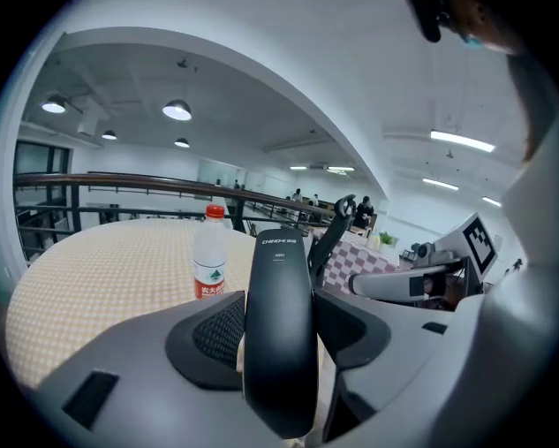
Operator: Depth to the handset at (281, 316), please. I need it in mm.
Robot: about 78 millimetres
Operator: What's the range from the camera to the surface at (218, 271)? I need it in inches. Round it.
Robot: about 9 inches
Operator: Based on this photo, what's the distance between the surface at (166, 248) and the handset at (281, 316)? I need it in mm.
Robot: about 534 millimetres
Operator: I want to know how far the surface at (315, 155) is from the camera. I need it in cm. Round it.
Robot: about 521 centimetres
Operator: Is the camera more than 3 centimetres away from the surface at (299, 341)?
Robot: yes
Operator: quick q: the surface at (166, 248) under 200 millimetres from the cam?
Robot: no
